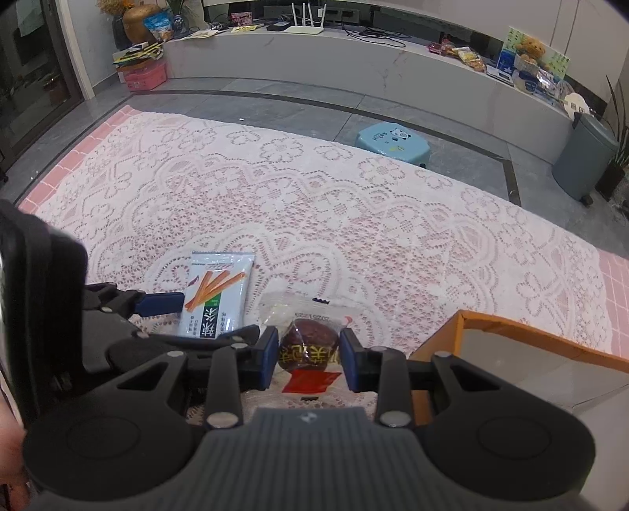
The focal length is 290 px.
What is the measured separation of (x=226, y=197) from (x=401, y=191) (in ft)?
0.677

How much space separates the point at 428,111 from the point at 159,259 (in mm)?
1470

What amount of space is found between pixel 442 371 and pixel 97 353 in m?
0.154

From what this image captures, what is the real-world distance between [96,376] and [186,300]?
140 millimetres

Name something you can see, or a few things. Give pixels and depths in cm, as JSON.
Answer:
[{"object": "wrapped date snack", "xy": [309, 346], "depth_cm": 13.8}, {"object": "orange box", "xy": [543, 338], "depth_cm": 11.5}]

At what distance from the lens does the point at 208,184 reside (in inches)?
13.36

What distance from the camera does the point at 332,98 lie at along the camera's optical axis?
52.81 inches

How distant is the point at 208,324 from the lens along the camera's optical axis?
9.02 inches

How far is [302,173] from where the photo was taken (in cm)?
34.7

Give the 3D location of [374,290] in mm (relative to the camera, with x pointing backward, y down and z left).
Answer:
(-261, 23, -56)

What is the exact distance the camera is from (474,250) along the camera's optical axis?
0.941ft

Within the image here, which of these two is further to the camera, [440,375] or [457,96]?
[457,96]

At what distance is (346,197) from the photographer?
1.067 feet

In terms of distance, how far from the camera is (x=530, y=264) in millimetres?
278

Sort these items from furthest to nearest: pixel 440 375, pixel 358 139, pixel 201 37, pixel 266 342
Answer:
pixel 201 37, pixel 358 139, pixel 266 342, pixel 440 375

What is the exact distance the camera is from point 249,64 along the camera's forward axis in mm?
1433

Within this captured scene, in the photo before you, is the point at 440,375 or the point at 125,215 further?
the point at 125,215

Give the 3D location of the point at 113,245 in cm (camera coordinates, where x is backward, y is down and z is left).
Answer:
(-28.9, -2.3, 23.2)
